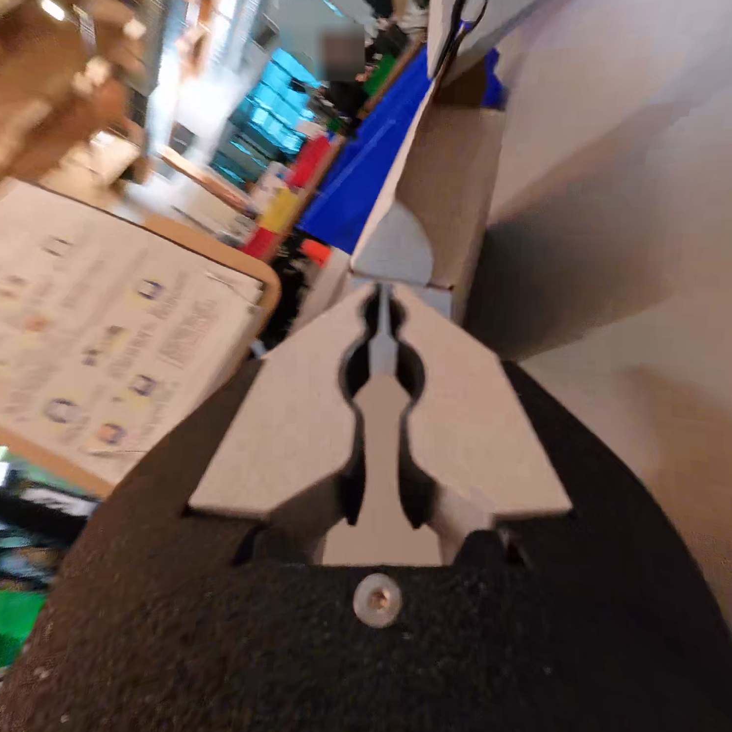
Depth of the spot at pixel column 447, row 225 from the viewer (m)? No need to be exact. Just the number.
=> 0.19
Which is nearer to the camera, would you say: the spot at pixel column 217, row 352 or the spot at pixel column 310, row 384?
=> spot at pixel column 310, row 384
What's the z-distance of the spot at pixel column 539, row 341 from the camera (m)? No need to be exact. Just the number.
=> 0.22
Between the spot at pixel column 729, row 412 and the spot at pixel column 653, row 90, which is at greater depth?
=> spot at pixel column 653, row 90
